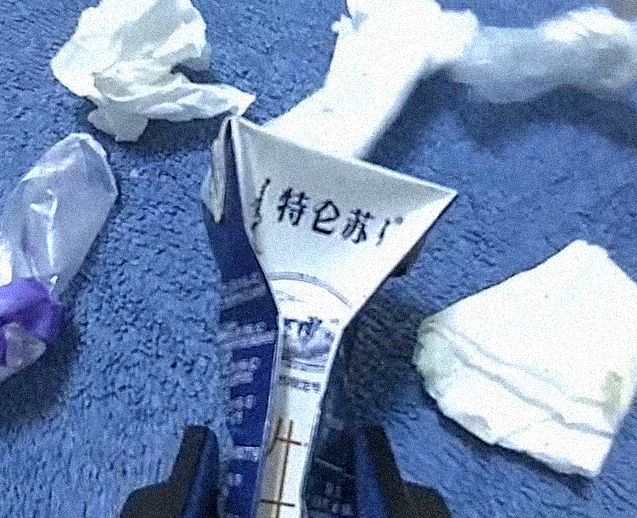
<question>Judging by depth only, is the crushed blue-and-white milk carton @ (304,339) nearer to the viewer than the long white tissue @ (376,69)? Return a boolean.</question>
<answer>True</answer>
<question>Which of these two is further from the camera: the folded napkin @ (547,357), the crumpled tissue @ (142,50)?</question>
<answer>The crumpled tissue.</answer>
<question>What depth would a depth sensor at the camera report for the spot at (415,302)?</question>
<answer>0.165 m.</answer>
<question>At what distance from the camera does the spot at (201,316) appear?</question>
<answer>0.158 m.</answer>
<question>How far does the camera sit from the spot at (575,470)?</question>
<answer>0.126 m.</answer>
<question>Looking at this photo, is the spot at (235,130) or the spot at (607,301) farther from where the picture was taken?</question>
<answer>The spot at (607,301).</answer>
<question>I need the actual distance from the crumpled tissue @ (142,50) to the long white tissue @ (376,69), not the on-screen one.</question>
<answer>0.081 m.</answer>
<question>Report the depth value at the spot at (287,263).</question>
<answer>0.122 m.</answer>
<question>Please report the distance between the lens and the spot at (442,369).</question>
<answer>0.141 m.</answer>
